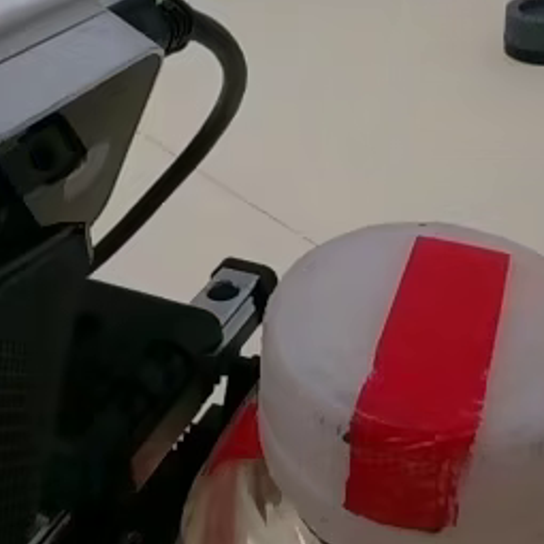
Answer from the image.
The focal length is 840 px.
To grasp the shiny red label strip located at (419, 404), what opening width is needed in centimetres?
-> 1.1 centimeters
Whats the length of the shiny red label strip located at (419, 404)
1. 1.6 centimeters
2. 3.1 centimeters
-> 2
How far back from the lens is the shiny red label strip located at (419, 404)?
1. 3.4 centimeters
2. 5.2 centimeters
3. 7.8 centimeters
-> 3
In this picture, how far from the camera is the red-and-white cap?
1. 39.4 centimeters
2. 8.2 centimeters
3. 23.4 centimeters
4. 13.9 centimeters
-> 2
Distance of the red-and-white cap located at (438, 359) relative to the shiny red label strip located at (419, 404) in centimetres?
-> 0.6 centimeters
